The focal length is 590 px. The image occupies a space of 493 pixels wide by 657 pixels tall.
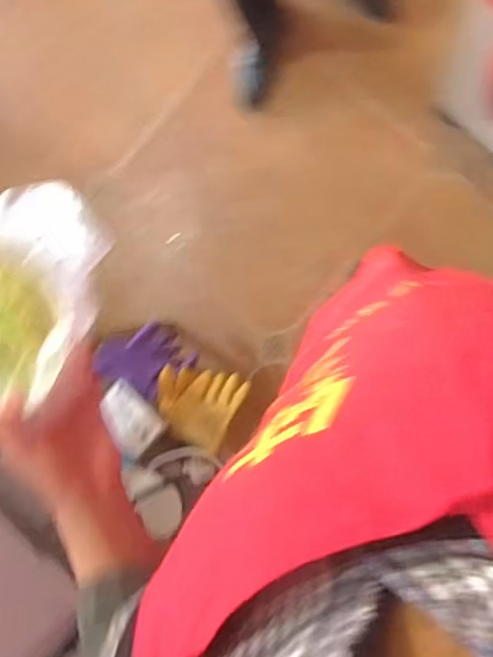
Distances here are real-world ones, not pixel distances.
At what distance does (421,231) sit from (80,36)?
1.14 meters

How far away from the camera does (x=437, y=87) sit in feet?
4.21

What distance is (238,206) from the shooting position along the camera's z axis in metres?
1.51

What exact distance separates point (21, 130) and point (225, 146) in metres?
0.62

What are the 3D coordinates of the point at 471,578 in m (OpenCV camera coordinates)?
(0.082, 0.090, 0.209)

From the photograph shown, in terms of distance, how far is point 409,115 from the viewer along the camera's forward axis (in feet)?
4.40

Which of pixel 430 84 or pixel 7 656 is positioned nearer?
pixel 7 656

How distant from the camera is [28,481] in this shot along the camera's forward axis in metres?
0.49

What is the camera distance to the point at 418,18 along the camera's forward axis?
4.000 feet

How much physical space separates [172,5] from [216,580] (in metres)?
1.79

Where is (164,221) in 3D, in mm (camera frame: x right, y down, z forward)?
(-209, -282, 1556)

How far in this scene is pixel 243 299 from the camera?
4.993 feet

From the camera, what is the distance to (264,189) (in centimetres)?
149.2

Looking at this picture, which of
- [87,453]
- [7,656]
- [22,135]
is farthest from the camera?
[22,135]

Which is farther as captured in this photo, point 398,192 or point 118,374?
point 398,192

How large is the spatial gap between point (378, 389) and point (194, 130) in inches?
51.88

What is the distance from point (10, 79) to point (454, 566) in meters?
1.82

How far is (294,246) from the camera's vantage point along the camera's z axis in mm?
1489

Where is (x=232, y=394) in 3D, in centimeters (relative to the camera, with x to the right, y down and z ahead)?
(-2.3, 12.5, 116.2)

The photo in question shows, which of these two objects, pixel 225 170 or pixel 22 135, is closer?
pixel 225 170

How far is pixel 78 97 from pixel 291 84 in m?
0.69

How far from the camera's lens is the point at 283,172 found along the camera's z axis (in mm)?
1468

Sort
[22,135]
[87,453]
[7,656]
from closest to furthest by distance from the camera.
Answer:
[87,453] → [7,656] → [22,135]
